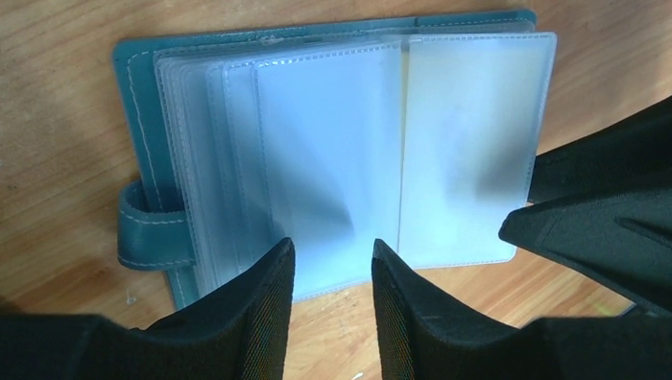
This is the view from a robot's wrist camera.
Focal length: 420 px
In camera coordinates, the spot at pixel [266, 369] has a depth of 9.1 centimetres.
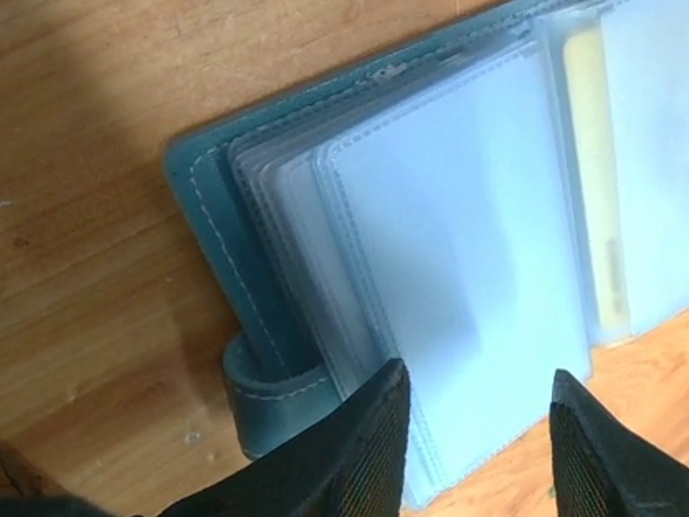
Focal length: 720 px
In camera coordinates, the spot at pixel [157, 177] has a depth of 13.5 centimetres.
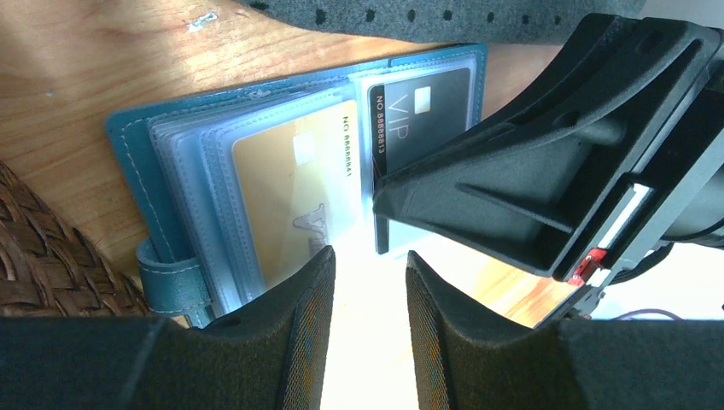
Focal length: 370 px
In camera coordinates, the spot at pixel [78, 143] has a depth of 10.2 centimetres.
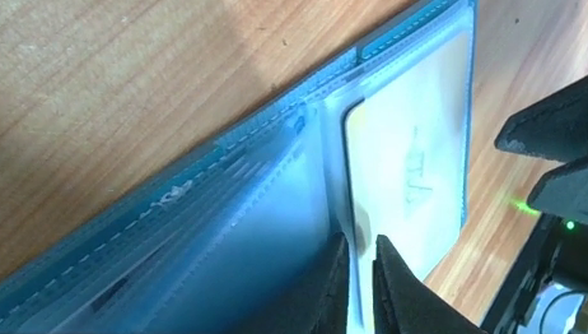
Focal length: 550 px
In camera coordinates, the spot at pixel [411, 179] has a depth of 16.1 centimetres.
